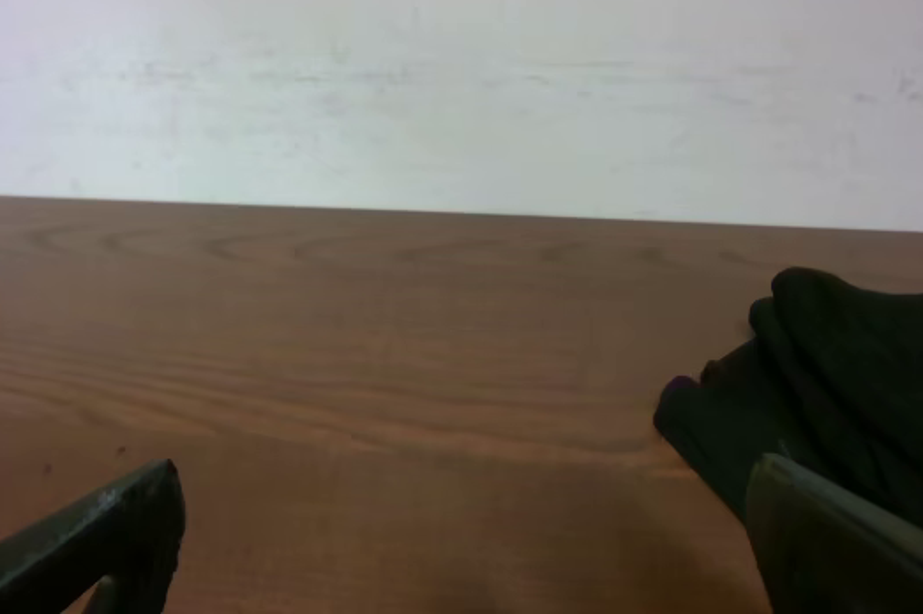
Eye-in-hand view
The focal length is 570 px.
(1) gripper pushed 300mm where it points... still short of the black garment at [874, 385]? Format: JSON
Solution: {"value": false}
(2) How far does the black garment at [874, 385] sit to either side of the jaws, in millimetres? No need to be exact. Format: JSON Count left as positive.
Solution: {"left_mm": -231}
